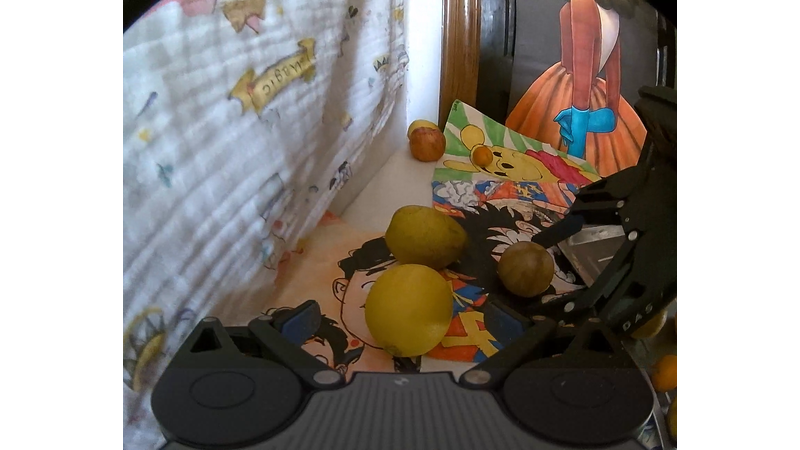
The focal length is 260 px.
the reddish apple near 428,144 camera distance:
41.1 cm.
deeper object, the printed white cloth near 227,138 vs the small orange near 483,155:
The small orange.
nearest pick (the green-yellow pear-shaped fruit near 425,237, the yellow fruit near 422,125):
The green-yellow pear-shaped fruit.
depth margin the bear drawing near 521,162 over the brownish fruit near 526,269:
26.7 cm.
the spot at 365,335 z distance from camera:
17.5 cm.
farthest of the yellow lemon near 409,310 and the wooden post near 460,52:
The wooden post.
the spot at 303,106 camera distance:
13.2 cm.
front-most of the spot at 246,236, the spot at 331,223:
The spot at 246,236.
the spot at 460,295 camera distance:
20.6 cm.
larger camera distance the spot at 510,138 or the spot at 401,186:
The spot at 510,138.
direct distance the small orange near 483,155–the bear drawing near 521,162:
9.8 cm.
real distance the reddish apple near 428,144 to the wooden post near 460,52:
22.3 cm.
